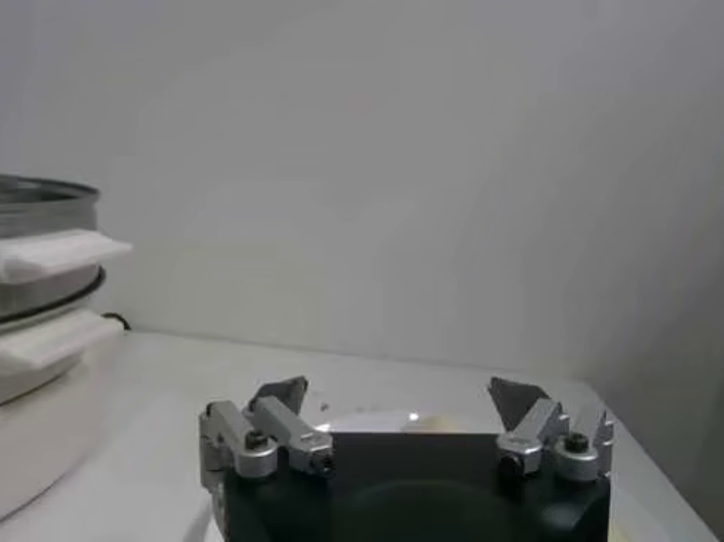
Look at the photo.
From the point at (83, 479), how far is the plate near (379, 421) (metres)? Round it. Number only.
0.26
Find out if the point at (448, 80) is farther than 0.25 m from the camera
yes
Please estimate how far the point at (80, 246) lies from the point at (475, 242). (in metres) Round it. Number only.
0.45
What's the 3D distance the point at (251, 293) to the point at (295, 252) (metres)? Round it. Number only.
0.09
dist the point at (448, 242) to the point at (448, 80) (metres)? Round it. Number only.
0.20
Work out how far the plate near (379, 421) is from the camera's viewpoint. (in metres) Round it. Number only.
0.50
